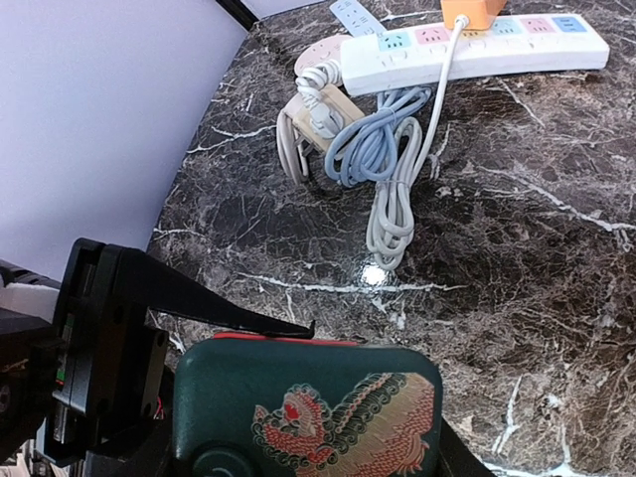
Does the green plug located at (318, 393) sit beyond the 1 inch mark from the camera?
yes
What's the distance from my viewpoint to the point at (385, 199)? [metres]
The depth is 0.300 metres.
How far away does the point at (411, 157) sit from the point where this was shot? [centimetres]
Depth: 31.8 centimetres.
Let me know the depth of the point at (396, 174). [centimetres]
About 31.6 centimetres.
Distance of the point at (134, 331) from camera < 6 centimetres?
no
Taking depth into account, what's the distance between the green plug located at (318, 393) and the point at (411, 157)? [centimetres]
Somewhere around 29.7 centimetres.
